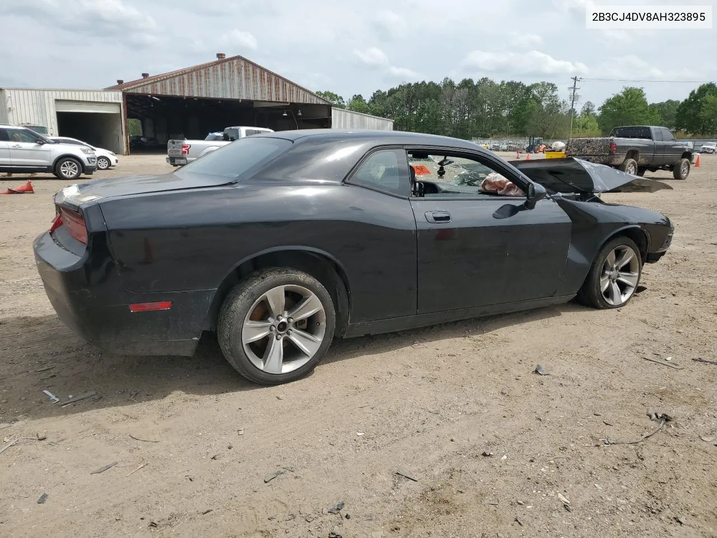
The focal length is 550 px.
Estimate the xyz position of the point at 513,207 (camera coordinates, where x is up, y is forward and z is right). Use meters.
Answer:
(0.49, 4.31, 1.22)

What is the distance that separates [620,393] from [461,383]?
1.01m

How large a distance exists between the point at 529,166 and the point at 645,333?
212 centimetres

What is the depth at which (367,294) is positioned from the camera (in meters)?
3.66

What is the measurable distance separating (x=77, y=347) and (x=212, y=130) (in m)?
51.2

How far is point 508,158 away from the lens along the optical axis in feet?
125

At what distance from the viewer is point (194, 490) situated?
2.47 metres

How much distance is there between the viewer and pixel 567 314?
505 centimetres

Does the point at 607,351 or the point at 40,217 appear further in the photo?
the point at 40,217

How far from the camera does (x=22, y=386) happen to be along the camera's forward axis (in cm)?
337

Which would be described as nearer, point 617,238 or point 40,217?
point 617,238

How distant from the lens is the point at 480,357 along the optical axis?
13.2 feet

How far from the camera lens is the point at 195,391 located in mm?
3406

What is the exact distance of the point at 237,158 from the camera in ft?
12.6

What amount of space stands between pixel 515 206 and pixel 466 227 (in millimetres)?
598

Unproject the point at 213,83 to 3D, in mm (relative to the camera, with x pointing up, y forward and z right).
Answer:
(12725, 37438, -9923)

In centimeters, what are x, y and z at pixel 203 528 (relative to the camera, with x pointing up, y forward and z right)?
(-106, 224, -64)

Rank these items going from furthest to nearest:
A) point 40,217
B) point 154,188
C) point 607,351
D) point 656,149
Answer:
point 656,149, point 40,217, point 607,351, point 154,188

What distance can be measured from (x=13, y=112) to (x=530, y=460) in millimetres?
37471

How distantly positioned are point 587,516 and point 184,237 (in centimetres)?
241

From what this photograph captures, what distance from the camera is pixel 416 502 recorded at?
7.95 ft

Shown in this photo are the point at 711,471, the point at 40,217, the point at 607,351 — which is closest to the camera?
the point at 711,471

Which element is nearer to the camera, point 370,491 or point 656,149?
point 370,491
